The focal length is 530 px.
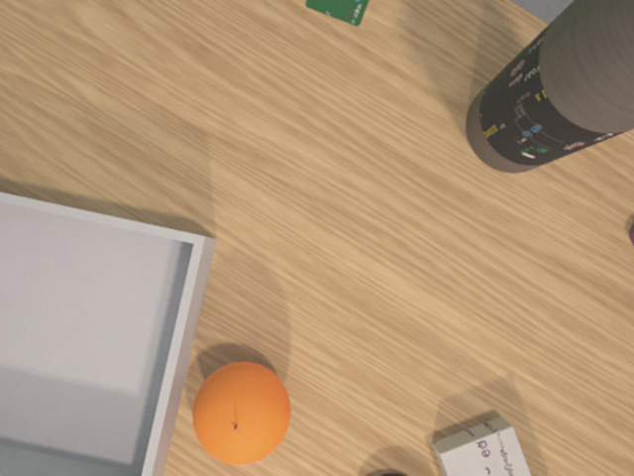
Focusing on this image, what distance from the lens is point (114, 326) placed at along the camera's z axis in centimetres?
47.5

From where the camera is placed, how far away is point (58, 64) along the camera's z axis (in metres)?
0.486

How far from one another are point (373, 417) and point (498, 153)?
256 millimetres

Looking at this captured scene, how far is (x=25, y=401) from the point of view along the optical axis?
0.470 m

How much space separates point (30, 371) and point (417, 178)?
1.268ft

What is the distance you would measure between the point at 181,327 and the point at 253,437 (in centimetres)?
10.1

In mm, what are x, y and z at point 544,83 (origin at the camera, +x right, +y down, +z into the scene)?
(142, -96, 334)

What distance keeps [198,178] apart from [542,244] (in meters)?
0.319

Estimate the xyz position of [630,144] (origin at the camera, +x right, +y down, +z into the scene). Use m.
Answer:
(0.290, -0.087, 0.494)

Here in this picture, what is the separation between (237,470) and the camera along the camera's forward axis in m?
0.474

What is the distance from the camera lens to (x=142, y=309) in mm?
476

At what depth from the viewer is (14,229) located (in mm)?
476

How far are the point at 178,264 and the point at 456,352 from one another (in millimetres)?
262

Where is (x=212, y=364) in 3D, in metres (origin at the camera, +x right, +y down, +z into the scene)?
(-0.094, 0.113, 0.478)

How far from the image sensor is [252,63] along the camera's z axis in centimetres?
49.0

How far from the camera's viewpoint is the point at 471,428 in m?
0.477

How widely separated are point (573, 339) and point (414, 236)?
0.172 meters

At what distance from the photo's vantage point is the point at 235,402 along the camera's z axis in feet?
1.333
